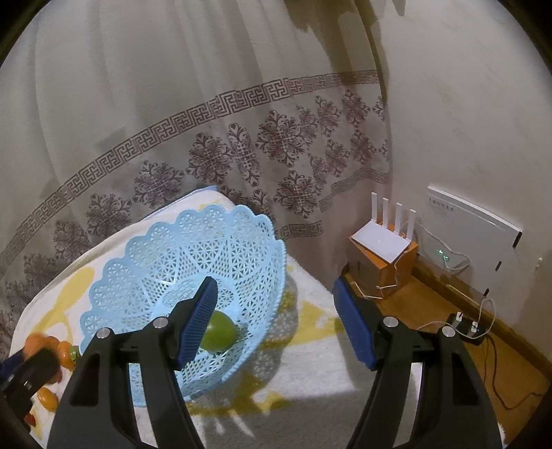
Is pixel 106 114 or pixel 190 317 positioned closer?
pixel 190 317

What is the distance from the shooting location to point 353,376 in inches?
4.24

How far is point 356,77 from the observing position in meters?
0.564

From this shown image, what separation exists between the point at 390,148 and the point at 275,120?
50.5 centimetres

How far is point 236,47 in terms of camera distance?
1.115ft

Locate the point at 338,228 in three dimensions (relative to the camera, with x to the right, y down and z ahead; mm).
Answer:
(265, 7, 835)

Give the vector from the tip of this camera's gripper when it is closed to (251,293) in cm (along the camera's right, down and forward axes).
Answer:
(-2.0, 2.3, 5.1)

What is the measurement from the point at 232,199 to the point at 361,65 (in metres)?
0.627

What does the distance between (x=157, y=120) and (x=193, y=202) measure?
0.228 m

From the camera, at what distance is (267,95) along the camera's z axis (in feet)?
1.369

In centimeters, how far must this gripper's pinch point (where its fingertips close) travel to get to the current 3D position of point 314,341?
5.7

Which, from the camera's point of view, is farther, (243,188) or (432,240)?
(432,240)

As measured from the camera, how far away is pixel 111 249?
13.73 inches

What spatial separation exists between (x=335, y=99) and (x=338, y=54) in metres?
0.180

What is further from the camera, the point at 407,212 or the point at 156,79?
the point at 407,212

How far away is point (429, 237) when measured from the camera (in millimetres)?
692

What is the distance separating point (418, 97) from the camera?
0.479m

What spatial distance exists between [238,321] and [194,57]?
0.535 meters

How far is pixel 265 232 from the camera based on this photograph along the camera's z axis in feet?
0.612

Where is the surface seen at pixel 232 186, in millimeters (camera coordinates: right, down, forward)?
(-111, -107, 554)

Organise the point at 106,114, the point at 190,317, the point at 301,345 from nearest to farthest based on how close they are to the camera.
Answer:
the point at 190,317
the point at 301,345
the point at 106,114

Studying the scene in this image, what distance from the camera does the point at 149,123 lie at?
15.13 inches

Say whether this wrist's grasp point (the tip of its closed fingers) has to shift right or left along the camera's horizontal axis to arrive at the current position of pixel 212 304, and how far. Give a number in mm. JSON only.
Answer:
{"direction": "left", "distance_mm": 34}

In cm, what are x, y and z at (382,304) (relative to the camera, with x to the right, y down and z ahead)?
(48.7, 34.8, 81.3)

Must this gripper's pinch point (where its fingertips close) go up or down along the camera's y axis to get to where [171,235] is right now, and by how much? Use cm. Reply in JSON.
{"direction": "up", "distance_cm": 2.5}

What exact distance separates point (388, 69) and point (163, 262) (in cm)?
83.3

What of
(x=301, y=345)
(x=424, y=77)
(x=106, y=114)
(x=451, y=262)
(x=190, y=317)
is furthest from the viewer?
(x=451, y=262)
